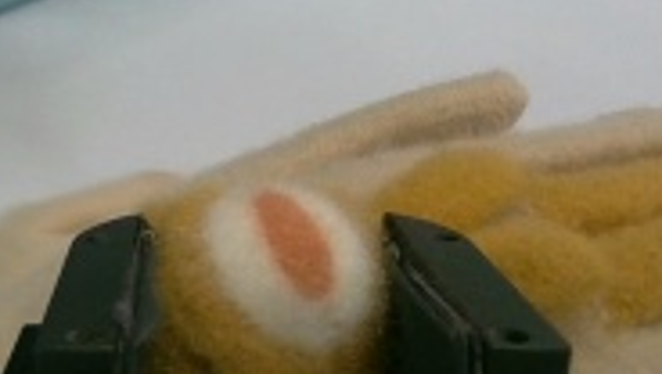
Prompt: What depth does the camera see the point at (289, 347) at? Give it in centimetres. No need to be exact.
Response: 8 cm

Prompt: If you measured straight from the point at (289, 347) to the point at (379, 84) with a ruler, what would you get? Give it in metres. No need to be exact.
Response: 0.24 m

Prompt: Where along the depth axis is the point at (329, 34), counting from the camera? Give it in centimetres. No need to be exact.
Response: 33 cm

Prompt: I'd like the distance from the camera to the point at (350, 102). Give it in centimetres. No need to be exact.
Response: 30 cm

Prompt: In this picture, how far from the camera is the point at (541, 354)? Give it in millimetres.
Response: 71 mm

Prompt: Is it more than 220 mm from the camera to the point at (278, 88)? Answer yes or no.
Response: Yes

